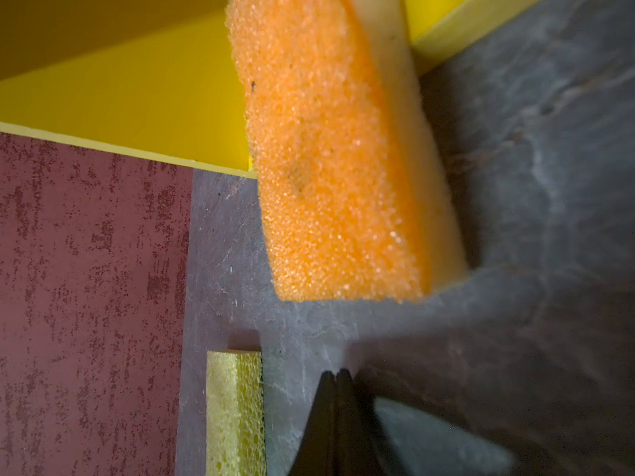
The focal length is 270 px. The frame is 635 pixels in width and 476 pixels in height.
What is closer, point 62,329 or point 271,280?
point 271,280

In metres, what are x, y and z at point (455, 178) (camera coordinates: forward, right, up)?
(0.067, 0.036, 0.015)

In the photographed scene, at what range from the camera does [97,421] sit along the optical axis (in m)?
0.41

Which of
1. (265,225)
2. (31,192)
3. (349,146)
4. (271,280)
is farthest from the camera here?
(31,192)

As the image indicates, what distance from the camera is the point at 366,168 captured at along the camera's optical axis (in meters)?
0.06

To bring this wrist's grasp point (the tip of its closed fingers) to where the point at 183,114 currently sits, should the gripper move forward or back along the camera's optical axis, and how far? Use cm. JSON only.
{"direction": "forward", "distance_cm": 5.5}

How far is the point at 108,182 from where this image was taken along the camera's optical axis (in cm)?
43.6

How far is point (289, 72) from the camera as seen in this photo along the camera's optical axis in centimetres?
8.0

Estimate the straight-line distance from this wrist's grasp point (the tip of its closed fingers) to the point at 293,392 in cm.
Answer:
4.4

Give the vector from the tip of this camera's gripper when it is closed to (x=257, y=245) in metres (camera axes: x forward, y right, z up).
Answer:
(0.086, -0.044, 0.044)

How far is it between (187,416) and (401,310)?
378mm

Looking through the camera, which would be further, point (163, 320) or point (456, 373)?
point (163, 320)

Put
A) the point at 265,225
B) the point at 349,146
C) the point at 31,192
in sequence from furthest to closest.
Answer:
the point at 31,192 > the point at 265,225 > the point at 349,146

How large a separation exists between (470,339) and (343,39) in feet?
0.24

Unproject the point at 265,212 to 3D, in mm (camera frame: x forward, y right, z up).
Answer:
(105, -20, 10)

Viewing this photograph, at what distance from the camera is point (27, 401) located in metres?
0.38

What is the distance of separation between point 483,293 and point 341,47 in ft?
0.21

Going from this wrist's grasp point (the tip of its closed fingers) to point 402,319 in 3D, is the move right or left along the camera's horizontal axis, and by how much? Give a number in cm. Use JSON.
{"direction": "right", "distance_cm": 2.1}

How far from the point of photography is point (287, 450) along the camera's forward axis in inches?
5.22

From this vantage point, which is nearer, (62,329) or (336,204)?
(336,204)

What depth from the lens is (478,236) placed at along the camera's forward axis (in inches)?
2.42

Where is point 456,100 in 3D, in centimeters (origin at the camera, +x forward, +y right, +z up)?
(6.8, 3.7, 3.4)

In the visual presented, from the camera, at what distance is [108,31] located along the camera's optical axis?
0.436 ft

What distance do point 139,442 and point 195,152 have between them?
49.2cm

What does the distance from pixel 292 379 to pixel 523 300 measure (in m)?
0.11

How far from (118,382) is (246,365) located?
39.9cm

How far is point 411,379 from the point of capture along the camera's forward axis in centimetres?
7.6
